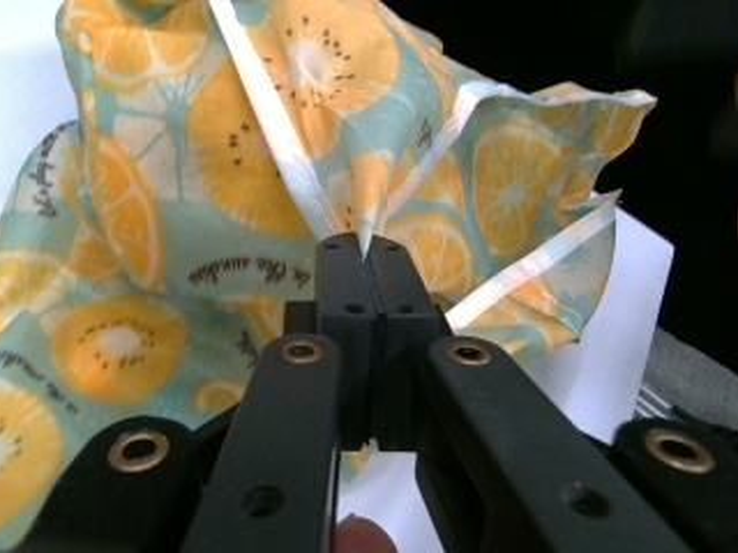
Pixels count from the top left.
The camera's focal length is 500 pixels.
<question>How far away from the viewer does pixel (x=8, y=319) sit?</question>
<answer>The camera is 160 mm from pixel (x=8, y=319).</answer>
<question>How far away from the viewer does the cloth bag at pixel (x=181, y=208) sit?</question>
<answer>The camera is 142 mm from the cloth bag at pixel (x=181, y=208).</answer>
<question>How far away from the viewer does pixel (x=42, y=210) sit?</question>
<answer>The camera is 174 mm from pixel (x=42, y=210).</answer>
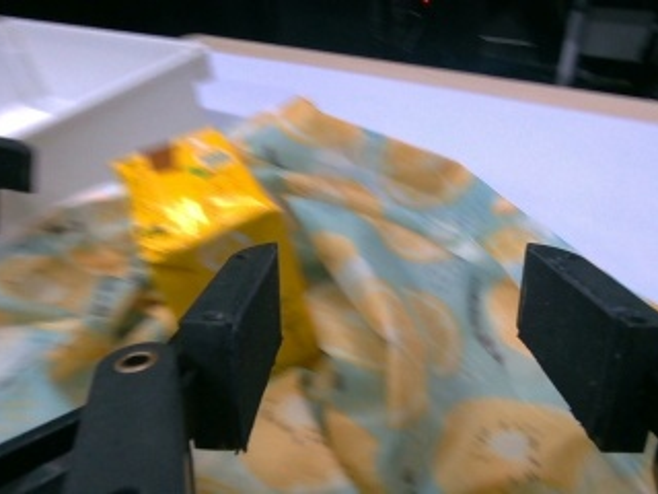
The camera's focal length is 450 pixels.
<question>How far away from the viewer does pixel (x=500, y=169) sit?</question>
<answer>The camera is 313 mm from pixel (x=500, y=169).</answer>
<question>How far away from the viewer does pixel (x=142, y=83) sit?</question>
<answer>The camera is 314 mm from pixel (x=142, y=83).</answer>
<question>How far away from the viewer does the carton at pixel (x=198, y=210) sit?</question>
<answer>The camera is 138 mm from the carton at pixel (x=198, y=210).</answer>
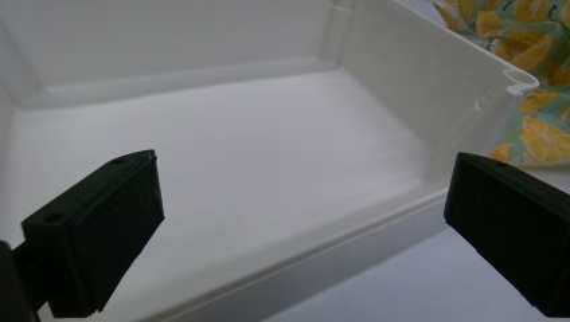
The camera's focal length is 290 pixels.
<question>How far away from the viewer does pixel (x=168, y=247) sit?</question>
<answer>The camera is 152 mm from pixel (x=168, y=247).</answer>
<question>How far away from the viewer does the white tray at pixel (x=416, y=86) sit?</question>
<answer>The camera is 234 mm from the white tray at pixel (x=416, y=86).</answer>
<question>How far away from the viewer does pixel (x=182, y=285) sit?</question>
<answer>The camera is 141 mm from pixel (x=182, y=285).</answer>
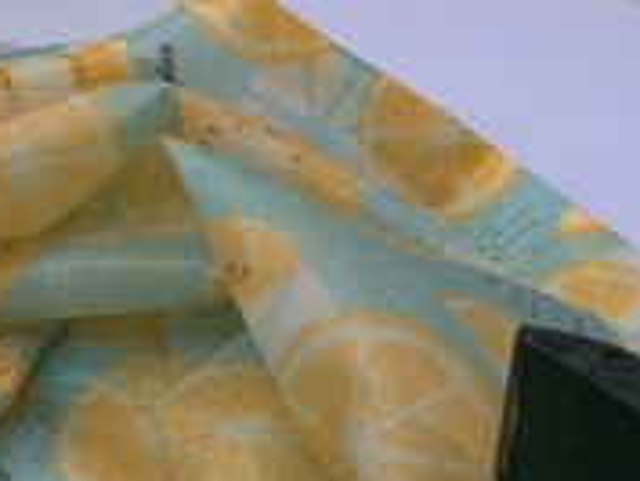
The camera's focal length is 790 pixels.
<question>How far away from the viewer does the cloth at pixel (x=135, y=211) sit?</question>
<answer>The camera is 186 mm from the cloth at pixel (x=135, y=211).</answer>
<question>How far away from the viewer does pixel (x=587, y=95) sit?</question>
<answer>The camera is 333 mm from pixel (x=587, y=95).</answer>
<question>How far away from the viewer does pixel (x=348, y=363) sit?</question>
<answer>The camera is 119 mm from pixel (x=348, y=363).</answer>
